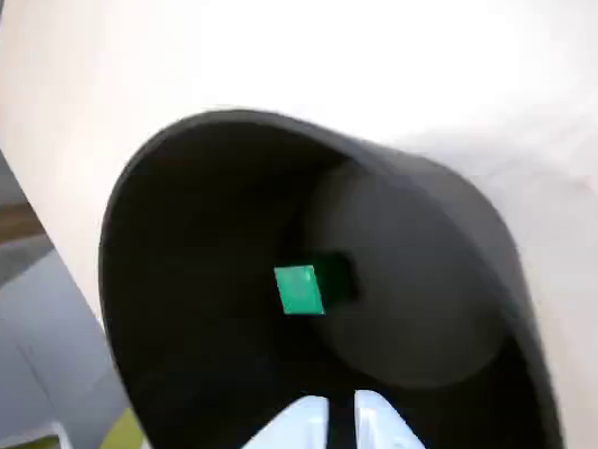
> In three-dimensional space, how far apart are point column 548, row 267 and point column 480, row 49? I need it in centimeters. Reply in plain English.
Measured point to point, point column 548, row 267 and point column 480, row 49 are 7.2 centimeters apart.
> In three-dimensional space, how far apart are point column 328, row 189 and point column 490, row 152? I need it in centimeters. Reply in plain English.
Measured point to point, point column 328, row 189 and point column 490, row 152 are 5.8 centimeters apart.
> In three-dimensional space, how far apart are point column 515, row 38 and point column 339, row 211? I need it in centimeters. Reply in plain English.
Measured point to point, point column 515, row 38 and point column 339, row 211 are 7.9 centimeters apart.
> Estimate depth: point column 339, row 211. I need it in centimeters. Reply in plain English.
The image puts point column 339, row 211 at a depth of 16.3 centimeters.
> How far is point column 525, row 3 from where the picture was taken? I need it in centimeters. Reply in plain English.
The z-distance from the camera to point column 525, row 3 is 12.0 centimeters.
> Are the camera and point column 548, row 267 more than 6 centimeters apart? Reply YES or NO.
YES.
